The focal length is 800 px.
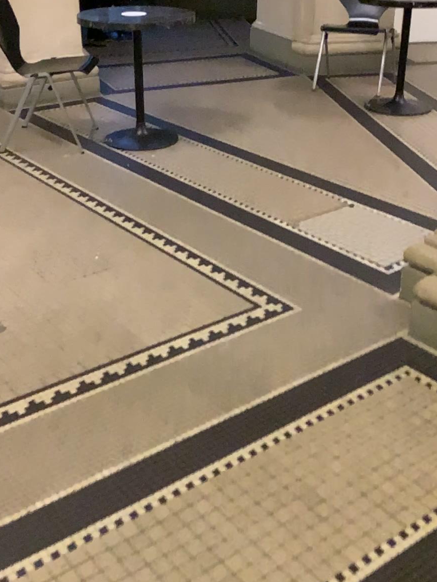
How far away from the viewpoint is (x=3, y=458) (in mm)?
2070

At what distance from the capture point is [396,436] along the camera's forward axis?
215cm

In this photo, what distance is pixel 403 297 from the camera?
2.72m

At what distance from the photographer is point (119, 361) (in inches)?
98.1

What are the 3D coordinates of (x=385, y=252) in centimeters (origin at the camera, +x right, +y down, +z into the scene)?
(66, -15, 313)

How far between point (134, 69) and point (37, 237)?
152cm

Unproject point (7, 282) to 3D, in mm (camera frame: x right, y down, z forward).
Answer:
(-782, -32, 2944)

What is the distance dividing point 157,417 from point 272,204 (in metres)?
1.62

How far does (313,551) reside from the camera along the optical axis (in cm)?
180

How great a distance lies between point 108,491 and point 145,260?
131 centimetres

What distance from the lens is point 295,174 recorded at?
3.97 metres

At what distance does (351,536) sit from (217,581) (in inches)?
12.7

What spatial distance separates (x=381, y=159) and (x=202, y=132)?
43.2 inches

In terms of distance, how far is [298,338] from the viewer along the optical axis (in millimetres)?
2607

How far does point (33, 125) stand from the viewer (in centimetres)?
473

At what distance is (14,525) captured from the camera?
1.86 m

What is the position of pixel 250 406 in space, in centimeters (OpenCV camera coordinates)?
(9, 32, 228)
